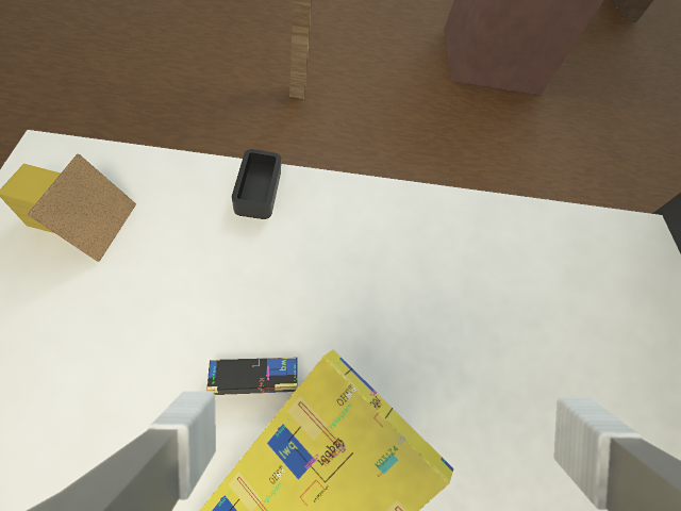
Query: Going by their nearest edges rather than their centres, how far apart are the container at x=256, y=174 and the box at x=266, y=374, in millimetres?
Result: 171
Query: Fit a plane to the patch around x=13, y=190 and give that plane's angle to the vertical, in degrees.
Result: 90
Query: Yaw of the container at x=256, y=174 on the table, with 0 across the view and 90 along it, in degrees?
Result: 85
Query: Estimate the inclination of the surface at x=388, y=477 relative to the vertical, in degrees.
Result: 42
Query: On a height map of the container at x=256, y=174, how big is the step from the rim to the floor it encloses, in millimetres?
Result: 18
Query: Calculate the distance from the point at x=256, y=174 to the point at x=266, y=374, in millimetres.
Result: 252
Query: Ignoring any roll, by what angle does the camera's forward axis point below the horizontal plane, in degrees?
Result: 58
